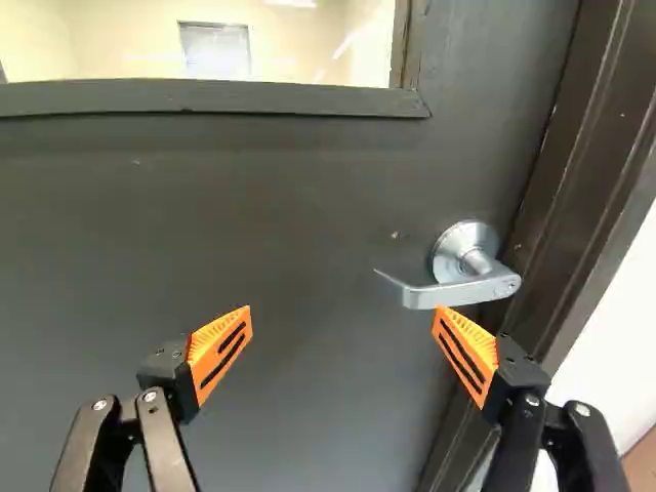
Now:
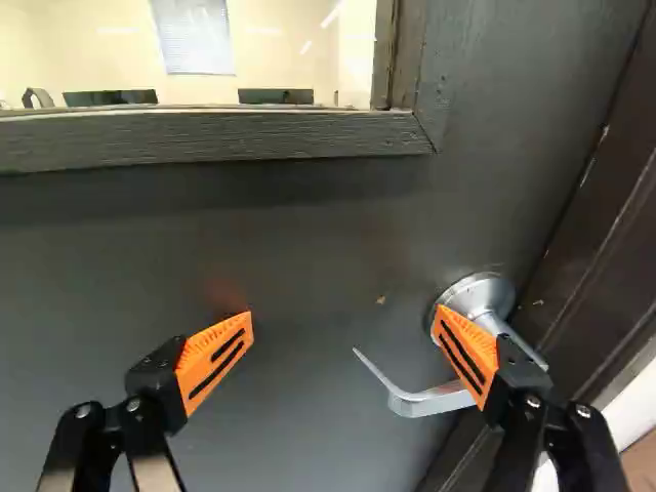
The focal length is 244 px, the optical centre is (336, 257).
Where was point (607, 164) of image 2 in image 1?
[557, 131]
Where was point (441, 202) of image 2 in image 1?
[435, 156]
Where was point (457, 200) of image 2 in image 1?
[447, 156]
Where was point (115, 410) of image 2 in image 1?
on the gripper
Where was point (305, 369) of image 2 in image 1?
[331, 295]
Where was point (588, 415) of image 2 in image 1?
on the gripper
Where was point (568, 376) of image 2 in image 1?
[545, 306]
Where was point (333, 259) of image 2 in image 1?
[358, 196]
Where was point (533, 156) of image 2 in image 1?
[501, 125]
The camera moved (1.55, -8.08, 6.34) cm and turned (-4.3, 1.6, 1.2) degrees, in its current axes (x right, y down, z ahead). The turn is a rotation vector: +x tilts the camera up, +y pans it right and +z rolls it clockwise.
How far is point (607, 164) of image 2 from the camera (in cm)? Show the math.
Same point in image 1: (557, 131)
Lens distortion: too large to triangulate
Depth by eye ≈ 16.9 cm
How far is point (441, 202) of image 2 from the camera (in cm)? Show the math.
Same point in image 1: (435, 156)
Lens distortion: small
With the camera's turn undone = (435, 156) rotated by (4.3, -1.6, -1.2) degrees = (428, 133)
Parallax in y = 133 − 202 = -69 px
Pixels from centre = 133 − 257 = -124 px
Depth = (focal length × move down − pixels from centre × move ahead) ÷ parallax = (244 × (-8.08) − (-124) × 6.34) ÷ (-69) = (-1971.52 − (-786.16)) ÷ (-69) = -1185.36 ÷ (-69) = 17.2 cm
